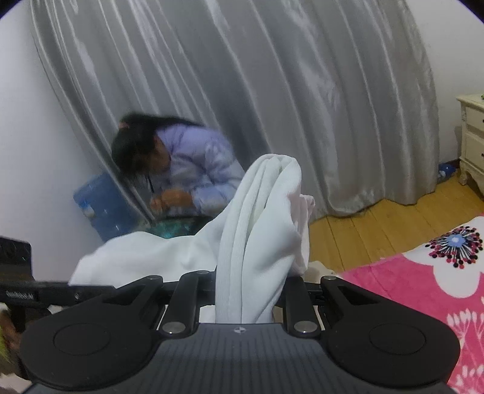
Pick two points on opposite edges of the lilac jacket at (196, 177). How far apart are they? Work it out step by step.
Real span ≈ 34.2 cm
Endpoints: (196, 214), (197, 126)
Span in the image = √((197 - 196)² + (214 - 126)²) = 88 px
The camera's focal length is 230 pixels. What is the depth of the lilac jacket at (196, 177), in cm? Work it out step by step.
Depth = focal length · real span / span in the image = 230 · 34.2 / 88 = 89.4 cm
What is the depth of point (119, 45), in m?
0.800
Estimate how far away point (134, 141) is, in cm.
67.1
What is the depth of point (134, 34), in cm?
77.8
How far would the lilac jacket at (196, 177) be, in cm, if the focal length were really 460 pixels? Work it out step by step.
Depth = focal length · real span / span in the image = 460 · 34.2 / 88 = 178.8 cm
